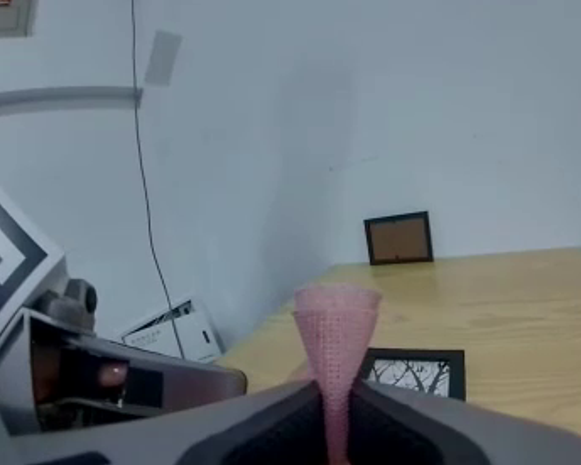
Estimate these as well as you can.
- depth of the pink cloth seen at <336, 320> (centimetres): 10
- the point at <563, 355> to the pink cloth seen at <336, 320> straight line (centimetres): 27
- nearer of the point at <541, 240> and the point at <277, 284>: point at <541, 240>
